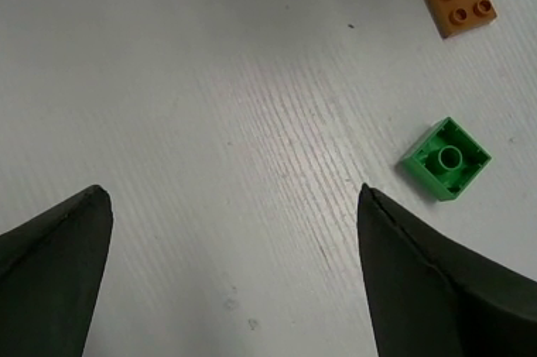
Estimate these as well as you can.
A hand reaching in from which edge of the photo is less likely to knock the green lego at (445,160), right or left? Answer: left
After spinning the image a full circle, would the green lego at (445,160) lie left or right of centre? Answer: right
